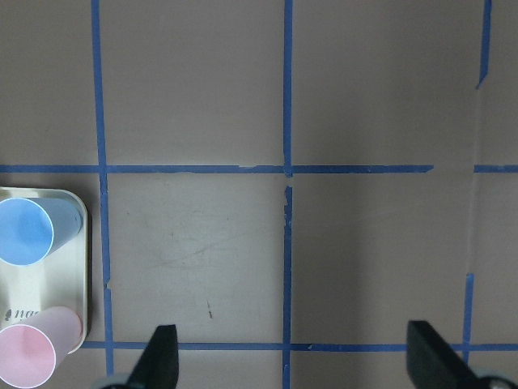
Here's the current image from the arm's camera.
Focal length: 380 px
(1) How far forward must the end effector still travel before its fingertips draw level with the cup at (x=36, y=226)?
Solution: Close to 29.9cm.
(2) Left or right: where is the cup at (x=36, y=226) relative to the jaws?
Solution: Should be left.
